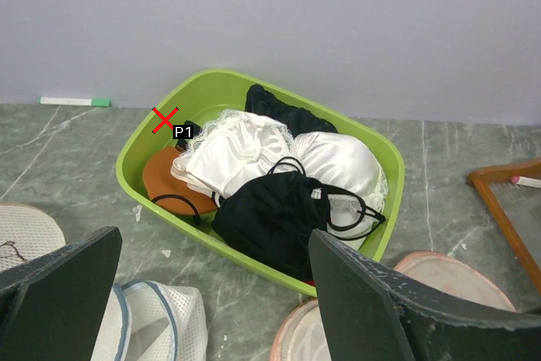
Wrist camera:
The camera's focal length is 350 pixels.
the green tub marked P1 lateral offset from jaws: 92 mm to the left
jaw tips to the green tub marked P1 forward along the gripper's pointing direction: 337 mm
